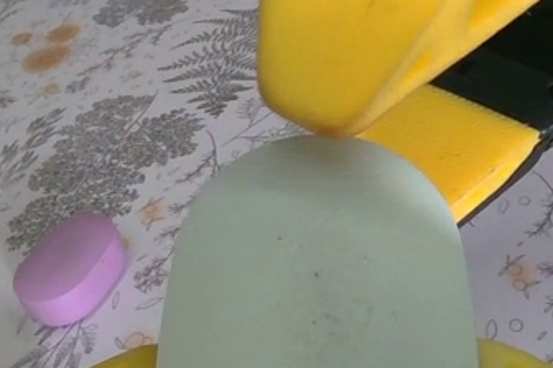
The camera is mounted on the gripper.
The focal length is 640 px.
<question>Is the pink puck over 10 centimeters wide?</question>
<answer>no</answer>
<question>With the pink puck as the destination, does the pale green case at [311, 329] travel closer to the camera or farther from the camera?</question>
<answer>farther</answer>
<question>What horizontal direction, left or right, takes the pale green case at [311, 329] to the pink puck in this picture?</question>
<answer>left</answer>
